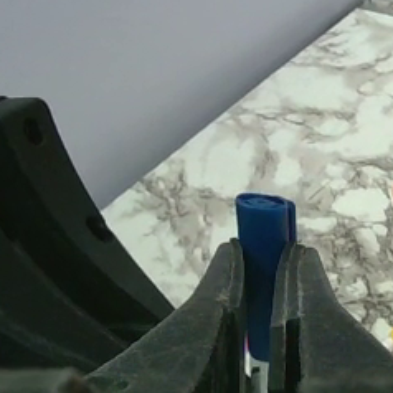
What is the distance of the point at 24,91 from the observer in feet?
2.275

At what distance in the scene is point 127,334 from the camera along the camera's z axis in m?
0.181

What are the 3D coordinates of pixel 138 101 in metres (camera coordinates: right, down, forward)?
(-0.065, -0.108, 0.757)

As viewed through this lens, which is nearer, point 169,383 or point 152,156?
point 169,383

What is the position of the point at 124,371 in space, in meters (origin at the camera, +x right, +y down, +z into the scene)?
(-0.008, 0.021, 0.081)

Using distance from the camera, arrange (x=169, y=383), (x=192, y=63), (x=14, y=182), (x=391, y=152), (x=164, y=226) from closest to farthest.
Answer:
(x=169, y=383)
(x=14, y=182)
(x=391, y=152)
(x=164, y=226)
(x=192, y=63)

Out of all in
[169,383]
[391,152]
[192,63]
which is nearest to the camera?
[169,383]

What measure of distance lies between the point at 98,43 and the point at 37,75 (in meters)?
0.071

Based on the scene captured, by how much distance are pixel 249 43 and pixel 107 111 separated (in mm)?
194

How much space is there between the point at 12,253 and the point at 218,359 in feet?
0.312

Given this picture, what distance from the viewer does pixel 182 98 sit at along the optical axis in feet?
2.561

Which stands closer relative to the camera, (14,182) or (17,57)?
(14,182)

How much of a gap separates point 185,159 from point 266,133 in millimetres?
98

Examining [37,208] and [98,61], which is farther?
[98,61]

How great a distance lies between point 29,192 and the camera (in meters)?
0.181

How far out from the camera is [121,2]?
704 millimetres

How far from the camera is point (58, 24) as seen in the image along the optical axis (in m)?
0.683

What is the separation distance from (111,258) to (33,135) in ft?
0.130

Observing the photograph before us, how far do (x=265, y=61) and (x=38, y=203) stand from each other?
67.0 centimetres

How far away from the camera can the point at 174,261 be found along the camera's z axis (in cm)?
62.8

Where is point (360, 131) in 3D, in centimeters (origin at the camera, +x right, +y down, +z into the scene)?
(16.5, -6.6, 63.8)

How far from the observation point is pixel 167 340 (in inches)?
3.64

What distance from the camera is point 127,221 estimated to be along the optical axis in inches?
27.93
